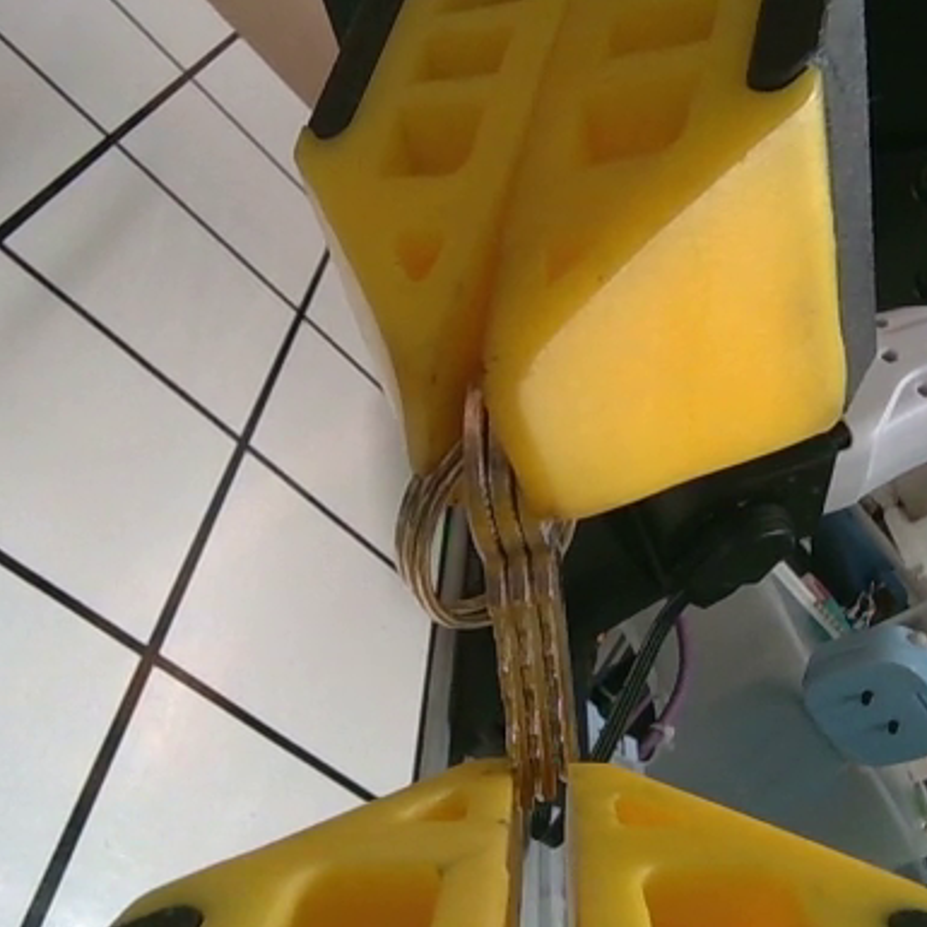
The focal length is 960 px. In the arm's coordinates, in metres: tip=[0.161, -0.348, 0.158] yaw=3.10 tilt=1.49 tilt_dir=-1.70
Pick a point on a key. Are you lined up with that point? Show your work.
Key: pixel (530, 660)
Where the gripper would land if lowered vertically: below the image
Offset right in the image: about -0.013 m
Offset up in the image: about 0.004 m
Image right, in the arm's axes = (cos(yaw), sin(yaw)) = (cos(3.10), sin(3.10)) = (-0.999, 0.042)
Image up, in the arm's axes = (-sin(yaw), cos(yaw)) = (-0.042, -0.999)
Move = offset right * image right + offset up * image up = -0.013 * (-0.999, 0.042) + 0.004 * (-0.042, -0.999) = (0.013, -0.005) m
New position = tip + move = (0.161, -0.348) + (0.013, -0.005) = (0.174, -0.353) m
Length of the move = sqrt(0.013^2 + (-0.005)^2) = 0.014 m
Lined up (within 0.02 m)? 0.014 < 0.02, so yes
